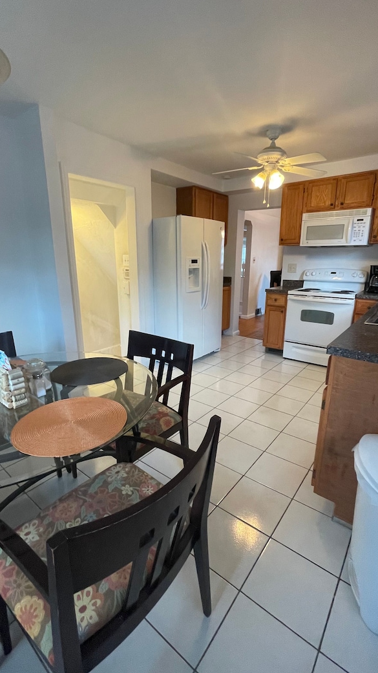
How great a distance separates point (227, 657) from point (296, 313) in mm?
3340

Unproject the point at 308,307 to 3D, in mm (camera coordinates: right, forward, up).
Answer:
(1450, 3716, 354)

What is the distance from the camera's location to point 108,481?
1170mm

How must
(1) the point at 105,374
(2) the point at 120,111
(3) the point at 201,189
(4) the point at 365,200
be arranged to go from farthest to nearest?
(3) the point at 201,189 > (4) the point at 365,200 > (2) the point at 120,111 > (1) the point at 105,374

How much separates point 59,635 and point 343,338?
153cm

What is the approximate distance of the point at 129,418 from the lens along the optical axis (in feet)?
4.06

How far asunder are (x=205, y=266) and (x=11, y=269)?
6.87ft

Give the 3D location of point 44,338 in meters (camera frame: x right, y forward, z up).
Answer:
(-1.36, 2.85, -0.02)

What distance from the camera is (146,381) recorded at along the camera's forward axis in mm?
1683

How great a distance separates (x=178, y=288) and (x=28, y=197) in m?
1.68

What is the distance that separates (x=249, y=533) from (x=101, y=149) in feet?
10.6

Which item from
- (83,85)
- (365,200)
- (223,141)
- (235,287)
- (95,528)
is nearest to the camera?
(95,528)

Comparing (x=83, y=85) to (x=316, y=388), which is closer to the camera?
(x=83, y=85)

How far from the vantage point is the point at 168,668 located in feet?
3.35

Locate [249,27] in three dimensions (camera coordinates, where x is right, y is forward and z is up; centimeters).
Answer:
(30, 151, 153)

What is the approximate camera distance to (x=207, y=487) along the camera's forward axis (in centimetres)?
101

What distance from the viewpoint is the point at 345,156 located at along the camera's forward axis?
354 cm

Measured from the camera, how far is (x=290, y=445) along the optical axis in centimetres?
222

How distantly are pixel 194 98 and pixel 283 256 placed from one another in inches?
108

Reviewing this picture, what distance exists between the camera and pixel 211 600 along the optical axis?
3.97 ft

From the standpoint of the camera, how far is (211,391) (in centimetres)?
311

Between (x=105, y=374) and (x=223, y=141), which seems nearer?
(x=105, y=374)

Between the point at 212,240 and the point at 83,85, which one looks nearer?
the point at 83,85
